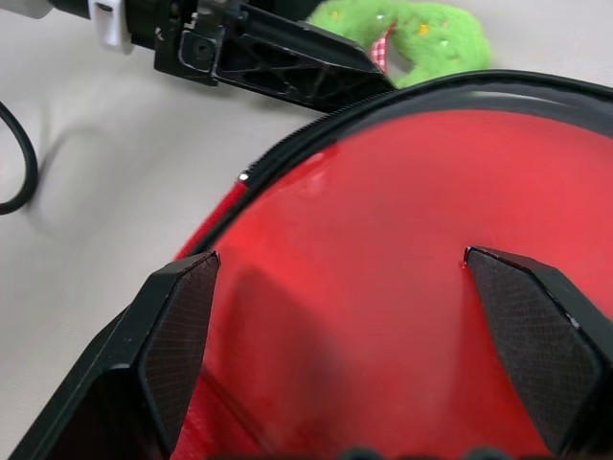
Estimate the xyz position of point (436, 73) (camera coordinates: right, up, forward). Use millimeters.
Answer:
(58, 67, 161)

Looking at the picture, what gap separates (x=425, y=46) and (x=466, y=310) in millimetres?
120

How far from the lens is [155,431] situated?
0.066 meters

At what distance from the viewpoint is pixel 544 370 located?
0.071 m

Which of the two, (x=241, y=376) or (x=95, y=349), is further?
(x=241, y=376)

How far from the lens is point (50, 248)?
16.7 cm

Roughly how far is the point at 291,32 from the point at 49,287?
142mm

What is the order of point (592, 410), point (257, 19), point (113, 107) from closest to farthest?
point (592, 410)
point (257, 19)
point (113, 107)

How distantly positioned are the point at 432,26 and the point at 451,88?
49 millimetres

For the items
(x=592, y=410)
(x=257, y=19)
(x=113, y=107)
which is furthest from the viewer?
(x=113, y=107)

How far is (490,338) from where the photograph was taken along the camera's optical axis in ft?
0.311

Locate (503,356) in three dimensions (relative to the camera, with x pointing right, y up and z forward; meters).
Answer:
(0.046, -0.029, 0.085)

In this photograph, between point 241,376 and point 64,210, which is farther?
point 64,210

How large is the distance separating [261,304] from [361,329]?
2.8 cm

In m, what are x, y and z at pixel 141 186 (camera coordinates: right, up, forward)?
(-0.075, 0.020, 0.176)

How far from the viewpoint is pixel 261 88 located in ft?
0.507

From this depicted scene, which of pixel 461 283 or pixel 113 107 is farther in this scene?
pixel 113 107

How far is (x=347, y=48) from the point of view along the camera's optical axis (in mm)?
143

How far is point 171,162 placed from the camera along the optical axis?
18.0 cm

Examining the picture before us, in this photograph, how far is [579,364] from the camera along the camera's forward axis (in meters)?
0.062

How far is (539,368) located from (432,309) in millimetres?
30

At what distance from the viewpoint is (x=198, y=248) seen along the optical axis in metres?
0.119

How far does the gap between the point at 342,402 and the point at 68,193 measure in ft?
0.537
